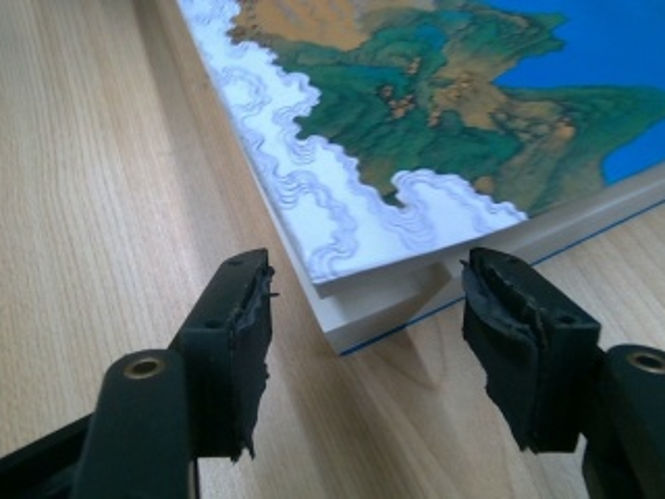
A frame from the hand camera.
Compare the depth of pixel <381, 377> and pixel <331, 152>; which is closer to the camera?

Pixel <331, 152>.

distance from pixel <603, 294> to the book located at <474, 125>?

Roughly 6.6 cm.

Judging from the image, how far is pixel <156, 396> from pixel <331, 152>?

Roughly 6.5 cm.

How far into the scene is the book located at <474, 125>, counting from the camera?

Roughly 10.9 cm.

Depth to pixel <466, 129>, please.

Roughly 10.8 cm.

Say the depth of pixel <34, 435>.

Roughly 12.1 cm.

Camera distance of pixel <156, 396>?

Roughly 5.9 cm.

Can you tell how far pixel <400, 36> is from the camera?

Roughly 12.3 cm.

